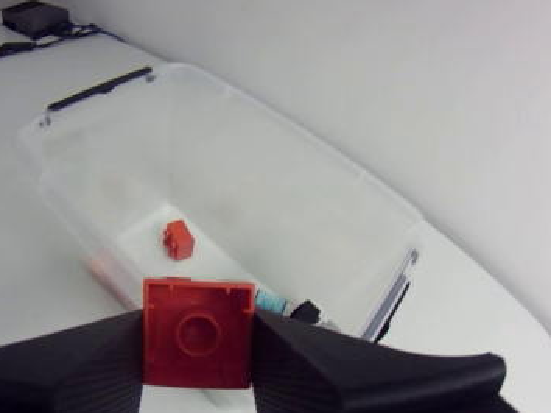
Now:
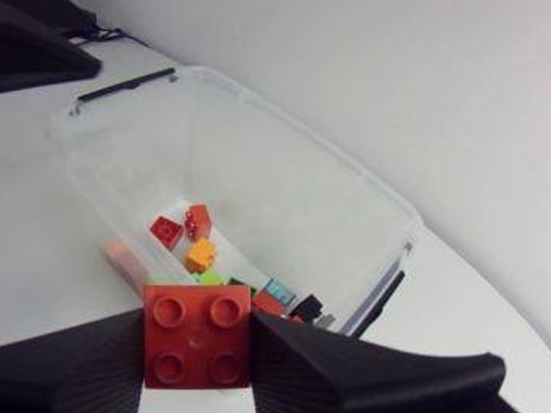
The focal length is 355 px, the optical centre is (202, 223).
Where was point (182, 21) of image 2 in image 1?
[159, 13]
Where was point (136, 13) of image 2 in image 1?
[110, 7]
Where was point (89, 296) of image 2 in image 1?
[76, 315]
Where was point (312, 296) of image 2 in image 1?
[308, 302]
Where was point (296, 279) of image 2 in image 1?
[293, 284]
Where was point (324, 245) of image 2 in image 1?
[321, 250]
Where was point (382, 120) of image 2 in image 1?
[372, 110]
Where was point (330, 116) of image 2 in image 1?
[317, 106]
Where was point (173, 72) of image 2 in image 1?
[150, 71]
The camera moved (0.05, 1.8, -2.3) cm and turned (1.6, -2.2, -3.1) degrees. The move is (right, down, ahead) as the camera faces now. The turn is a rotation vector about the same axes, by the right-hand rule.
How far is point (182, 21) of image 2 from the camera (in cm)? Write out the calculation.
Match in image 1: (159, 13)
Lens distortion: too large to triangulate
Depth by eye ≈ 68.7 cm
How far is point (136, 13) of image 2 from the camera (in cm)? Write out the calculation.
Match in image 1: (110, 7)
Lens distortion: too large to triangulate
Depth by eye ≈ 77.9 cm
